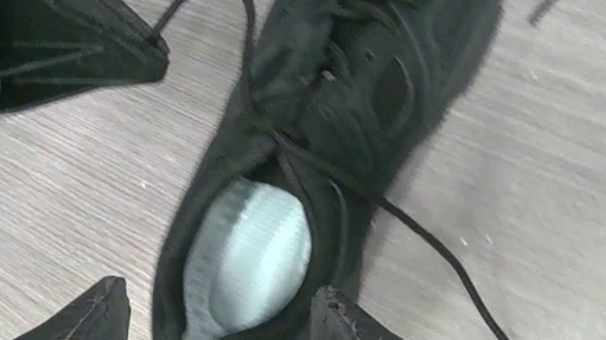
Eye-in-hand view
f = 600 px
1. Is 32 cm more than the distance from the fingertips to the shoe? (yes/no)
yes
